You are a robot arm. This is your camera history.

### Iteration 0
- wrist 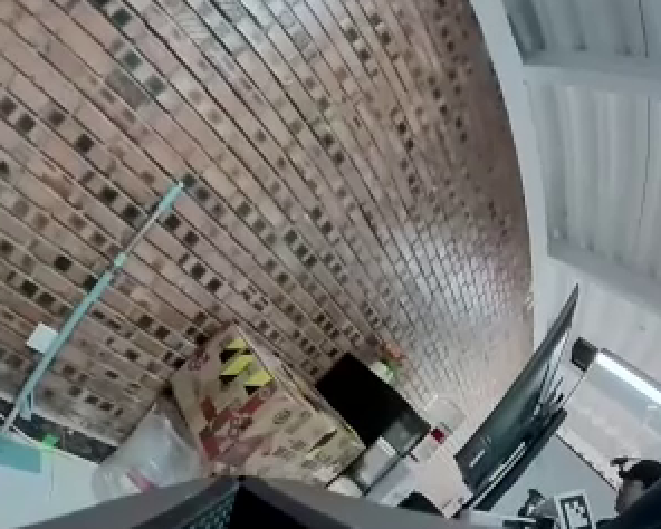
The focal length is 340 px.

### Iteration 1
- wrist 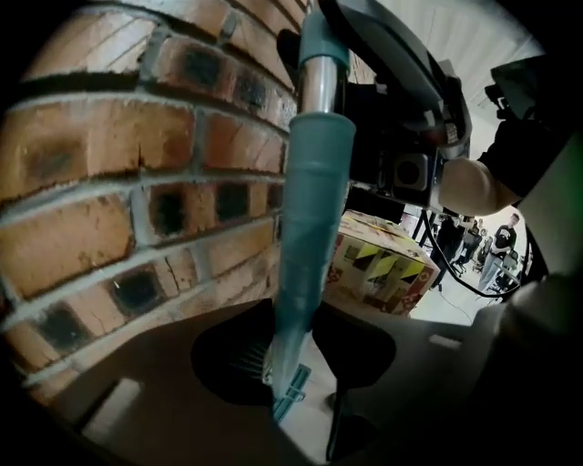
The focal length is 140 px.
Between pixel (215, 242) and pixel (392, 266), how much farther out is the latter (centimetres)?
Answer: roughly 24.1 cm
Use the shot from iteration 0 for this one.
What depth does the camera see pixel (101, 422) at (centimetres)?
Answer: roughly 94.8 cm
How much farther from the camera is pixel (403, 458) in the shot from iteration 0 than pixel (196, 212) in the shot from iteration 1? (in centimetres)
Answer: 133.8 cm
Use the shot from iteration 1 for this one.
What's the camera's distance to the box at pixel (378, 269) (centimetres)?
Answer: roughly 40.2 cm
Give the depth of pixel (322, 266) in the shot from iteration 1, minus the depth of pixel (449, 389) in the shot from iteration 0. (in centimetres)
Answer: -242.9 cm
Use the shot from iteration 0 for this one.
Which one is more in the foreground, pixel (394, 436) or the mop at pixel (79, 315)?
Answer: the mop at pixel (79, 315)
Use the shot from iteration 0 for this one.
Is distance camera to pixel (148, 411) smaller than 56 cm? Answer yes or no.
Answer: no
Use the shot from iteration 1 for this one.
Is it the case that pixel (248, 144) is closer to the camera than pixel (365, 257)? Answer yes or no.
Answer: yes
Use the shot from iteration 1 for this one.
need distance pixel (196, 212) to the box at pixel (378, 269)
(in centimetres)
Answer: roughly 49.7 cm
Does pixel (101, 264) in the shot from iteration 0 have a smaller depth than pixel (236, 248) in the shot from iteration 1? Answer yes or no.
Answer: no
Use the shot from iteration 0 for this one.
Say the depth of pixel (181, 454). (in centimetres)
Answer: roughly 88.0 cm
